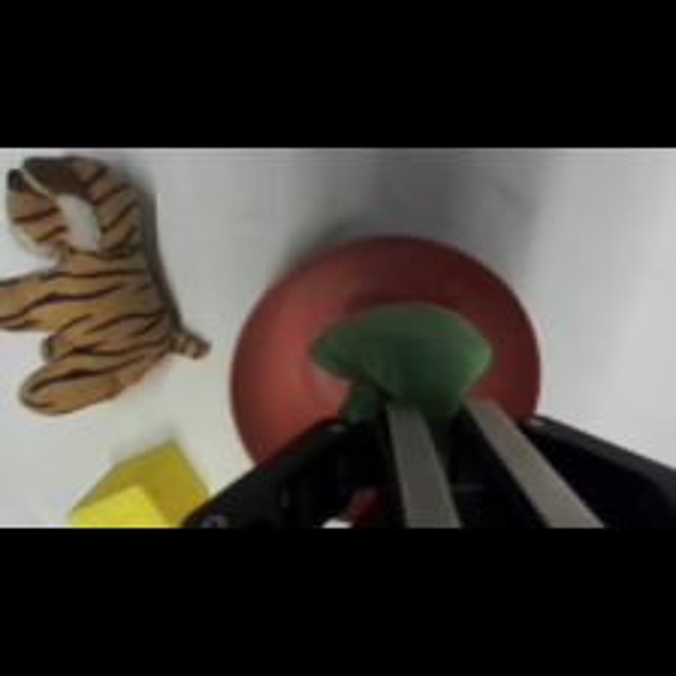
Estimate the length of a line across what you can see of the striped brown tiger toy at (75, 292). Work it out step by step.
Actual span ~ 12.1 cm
Endpoints: (19, 171), (121, 389)
Span in pixels = sqrt((121 - 19)**2 + (389 - 171)**2) = 241 px
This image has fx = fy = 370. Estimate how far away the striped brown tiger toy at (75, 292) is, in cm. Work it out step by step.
Depth = focal length * actual span / span in pixels = 370 * 12.1 / 241 = 18.6 cm
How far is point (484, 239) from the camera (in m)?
0.24
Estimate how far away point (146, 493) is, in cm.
22.7
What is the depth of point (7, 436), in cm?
27.0
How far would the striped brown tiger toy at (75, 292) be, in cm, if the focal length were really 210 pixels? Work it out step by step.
Depth = focal length * actual span / span in pixels = 210 * 12.1 / 241 = 10.5 cm
